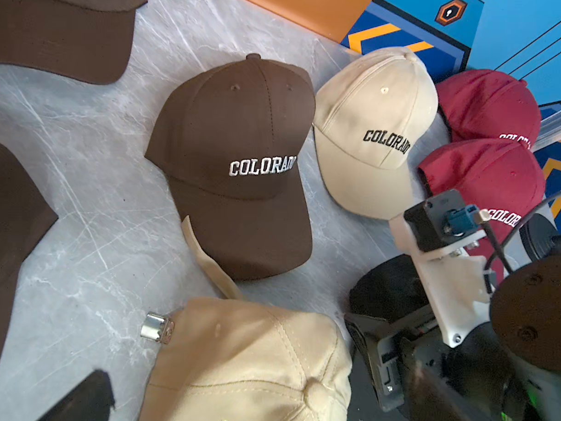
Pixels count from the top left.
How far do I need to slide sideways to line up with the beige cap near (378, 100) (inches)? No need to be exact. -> Looks like 6 in to the right.
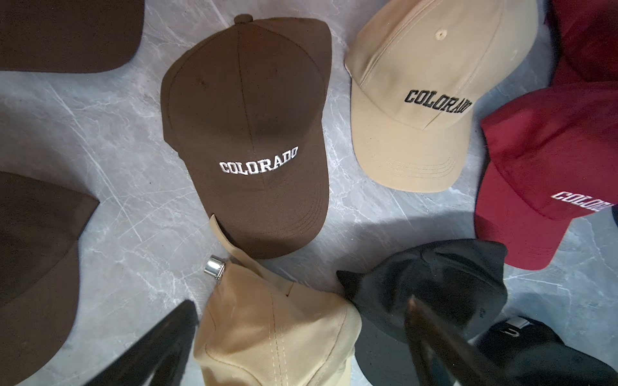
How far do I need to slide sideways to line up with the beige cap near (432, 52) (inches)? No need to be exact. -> Looks like 5 in to the right.
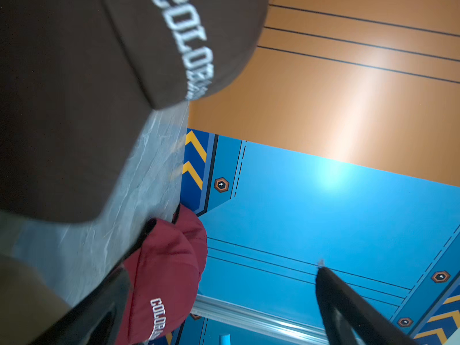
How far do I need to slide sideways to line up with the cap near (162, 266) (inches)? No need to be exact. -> Looks like 4 in to the left.
